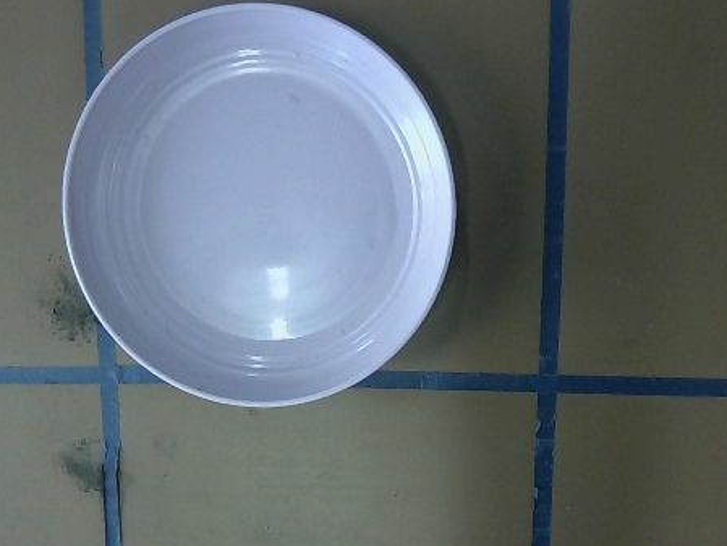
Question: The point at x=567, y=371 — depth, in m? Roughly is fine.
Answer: 0.39

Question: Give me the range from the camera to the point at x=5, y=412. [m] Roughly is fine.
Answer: 0.43

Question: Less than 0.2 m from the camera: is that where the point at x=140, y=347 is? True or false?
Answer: false

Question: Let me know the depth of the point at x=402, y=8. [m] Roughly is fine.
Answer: 0.39

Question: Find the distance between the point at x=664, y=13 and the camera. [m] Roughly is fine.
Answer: 0.37

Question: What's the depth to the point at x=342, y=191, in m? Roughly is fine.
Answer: 0.39

